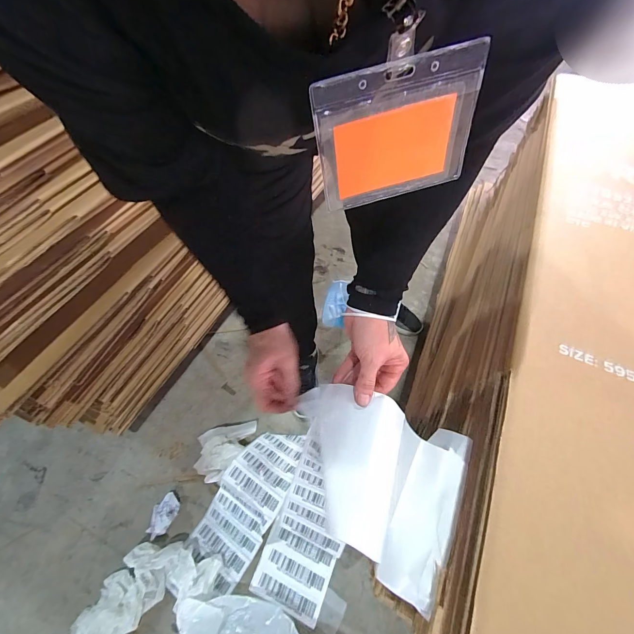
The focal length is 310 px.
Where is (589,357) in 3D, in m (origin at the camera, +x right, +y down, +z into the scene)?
(0.346, 0.050, 0.406)

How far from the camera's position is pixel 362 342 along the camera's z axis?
367 millimetres

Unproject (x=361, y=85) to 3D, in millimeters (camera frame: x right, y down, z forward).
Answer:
(25, -130, 171)

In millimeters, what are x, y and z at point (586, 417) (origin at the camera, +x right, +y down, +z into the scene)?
(305, 113, 365)

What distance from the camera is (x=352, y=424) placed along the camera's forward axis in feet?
1.219

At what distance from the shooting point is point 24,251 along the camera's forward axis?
475mm

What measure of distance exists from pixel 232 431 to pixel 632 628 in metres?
0.764

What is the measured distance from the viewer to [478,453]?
0.379m

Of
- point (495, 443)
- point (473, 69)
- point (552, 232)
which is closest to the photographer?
point (473, 69)

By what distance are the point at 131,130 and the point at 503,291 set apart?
58.5cm

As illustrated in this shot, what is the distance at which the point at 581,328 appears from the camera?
0.429 m

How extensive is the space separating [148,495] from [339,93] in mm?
981

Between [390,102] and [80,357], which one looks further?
[80,357]

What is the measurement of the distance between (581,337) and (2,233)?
2.758ft

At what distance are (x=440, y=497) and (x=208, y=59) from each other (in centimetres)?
47.1

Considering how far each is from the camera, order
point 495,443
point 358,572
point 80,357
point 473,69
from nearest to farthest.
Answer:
1. point 473,69
2. point 495,443
3. point 80,357
4. point 358,572

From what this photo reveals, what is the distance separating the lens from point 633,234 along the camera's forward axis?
542mm

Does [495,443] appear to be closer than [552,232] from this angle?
Yes

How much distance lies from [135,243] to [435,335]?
857mm

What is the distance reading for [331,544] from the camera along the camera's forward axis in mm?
721

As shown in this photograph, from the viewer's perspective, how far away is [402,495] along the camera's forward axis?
369 millimetres

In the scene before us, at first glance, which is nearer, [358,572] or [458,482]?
[458,482]

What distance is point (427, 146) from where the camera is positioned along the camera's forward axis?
0.678 feet
